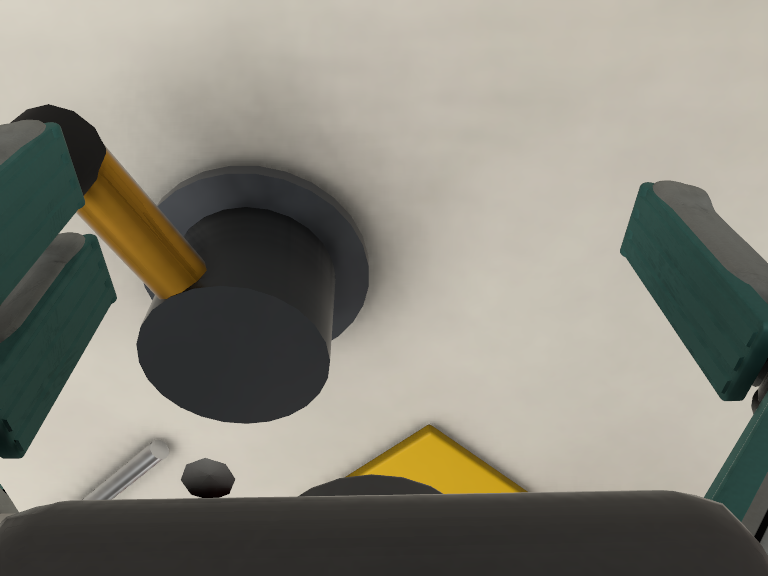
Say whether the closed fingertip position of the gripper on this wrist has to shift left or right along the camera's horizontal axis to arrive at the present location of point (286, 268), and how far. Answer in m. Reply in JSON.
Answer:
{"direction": "left", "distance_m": 0.031}

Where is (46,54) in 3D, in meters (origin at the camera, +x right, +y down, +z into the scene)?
(-0.122, -0.084, 0.211)

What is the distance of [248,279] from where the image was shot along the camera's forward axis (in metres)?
0.20

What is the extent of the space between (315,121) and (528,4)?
0.09 meters

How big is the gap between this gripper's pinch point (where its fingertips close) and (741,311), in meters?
0.07

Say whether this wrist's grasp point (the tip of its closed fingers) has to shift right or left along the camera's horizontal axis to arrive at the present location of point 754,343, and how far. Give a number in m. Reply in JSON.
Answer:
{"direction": "right", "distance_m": 0.063}

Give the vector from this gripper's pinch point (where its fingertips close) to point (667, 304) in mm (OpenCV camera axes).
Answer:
(61, 19, -15)

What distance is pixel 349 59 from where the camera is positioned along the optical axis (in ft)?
0.71

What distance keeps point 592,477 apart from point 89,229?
1.064ft

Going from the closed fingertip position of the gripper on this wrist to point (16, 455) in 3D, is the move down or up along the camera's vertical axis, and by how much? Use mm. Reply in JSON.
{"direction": "down", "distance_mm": 46}

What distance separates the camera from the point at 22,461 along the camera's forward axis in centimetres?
35.1

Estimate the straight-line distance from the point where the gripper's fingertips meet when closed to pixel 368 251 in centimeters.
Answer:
13.5

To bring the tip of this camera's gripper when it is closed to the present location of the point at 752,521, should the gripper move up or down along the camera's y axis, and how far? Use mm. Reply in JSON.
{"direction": "down", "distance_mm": 41}

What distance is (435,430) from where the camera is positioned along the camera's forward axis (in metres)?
0.34

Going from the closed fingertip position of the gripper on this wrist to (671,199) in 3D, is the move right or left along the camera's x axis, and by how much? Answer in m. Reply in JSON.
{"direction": "right", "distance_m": 0.063}

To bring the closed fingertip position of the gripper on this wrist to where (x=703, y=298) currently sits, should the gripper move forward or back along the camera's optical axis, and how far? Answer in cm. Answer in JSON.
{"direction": "back", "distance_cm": 2.5}

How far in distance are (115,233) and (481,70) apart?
141mm

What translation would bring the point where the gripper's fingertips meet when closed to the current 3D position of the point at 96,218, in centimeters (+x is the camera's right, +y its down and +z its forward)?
(-8.3, -0.5, 4.7)

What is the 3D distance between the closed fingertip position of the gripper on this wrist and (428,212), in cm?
12.7

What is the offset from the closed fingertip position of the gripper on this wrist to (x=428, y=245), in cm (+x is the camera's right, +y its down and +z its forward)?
(2.4, -0.3, 13.4)
